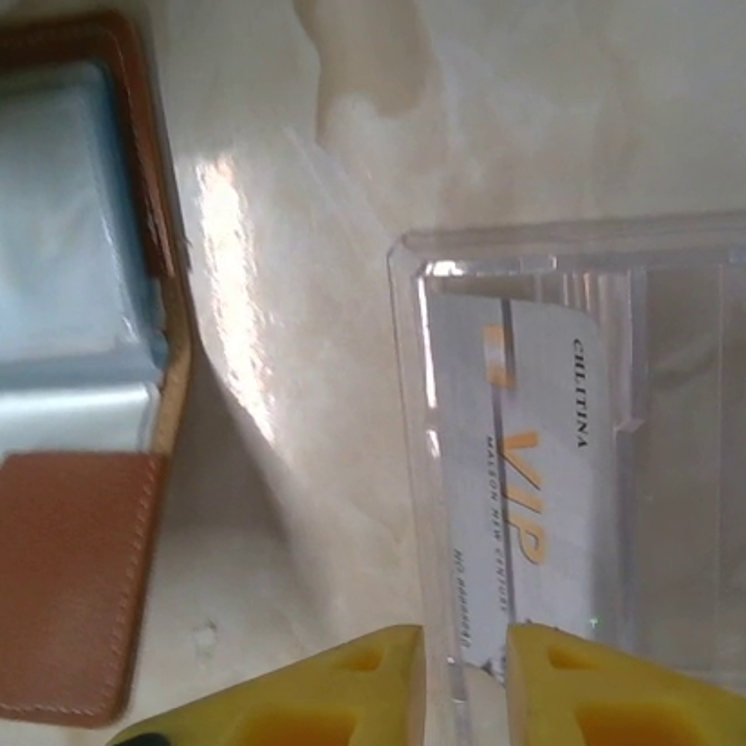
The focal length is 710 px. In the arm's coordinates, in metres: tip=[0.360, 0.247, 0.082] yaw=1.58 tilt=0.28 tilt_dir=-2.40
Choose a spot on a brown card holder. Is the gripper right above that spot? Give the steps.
Brown card holder: at (15, 568)
Spot straight below the gripper: (525, 469)
Error right in the picture ≈ -0.112 m
Error up in the picture ≈ -0.020 m
Picture right, in the arm's axes = (cos(yaw), sin(yaw)) = (cos(1.58), sin(1.58)) = (-0.009, 1.000)
Picture up, in the arm's axes = (-sin(yaw), cos(yaw)) = (-1.000, -0.009)
Move = error right · picture right + error up · picture up = -0.112 · (-0.009, 1.000) + (-0.020) · (-1.000, -0.009) = (0.021, -0.112) m
New position = tip + move = (0.360, 0.247) + (0.021, -0.112) = (0.381, 0.135) m
Distance to move = √(0.021² + (-0.112)²) = 0.114 m
Lined up (within 0.02 m)? 0.114 ≥ 0.02, so no
